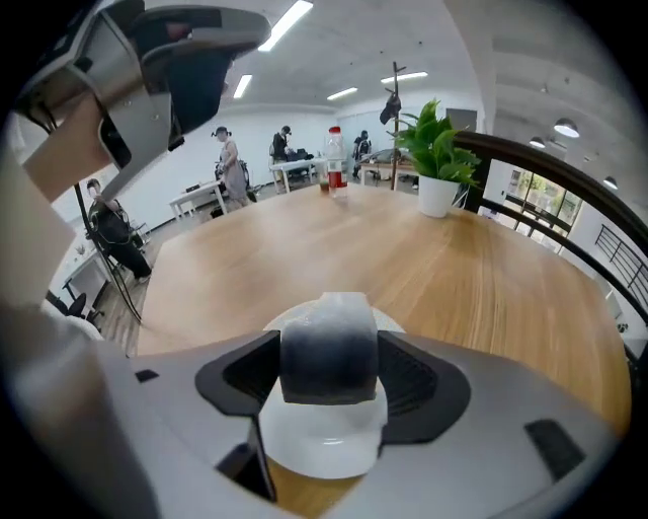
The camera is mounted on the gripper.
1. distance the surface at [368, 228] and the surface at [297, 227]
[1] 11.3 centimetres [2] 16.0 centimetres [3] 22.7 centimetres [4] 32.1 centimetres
2
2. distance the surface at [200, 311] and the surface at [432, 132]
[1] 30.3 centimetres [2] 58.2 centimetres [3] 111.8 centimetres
2
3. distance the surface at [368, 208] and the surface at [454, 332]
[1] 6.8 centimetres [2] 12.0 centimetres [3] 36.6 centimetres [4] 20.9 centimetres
3
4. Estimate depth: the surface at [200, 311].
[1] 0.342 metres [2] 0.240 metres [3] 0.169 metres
3
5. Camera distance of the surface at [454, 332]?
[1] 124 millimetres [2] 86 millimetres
1
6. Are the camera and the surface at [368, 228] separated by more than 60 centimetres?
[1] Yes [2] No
2
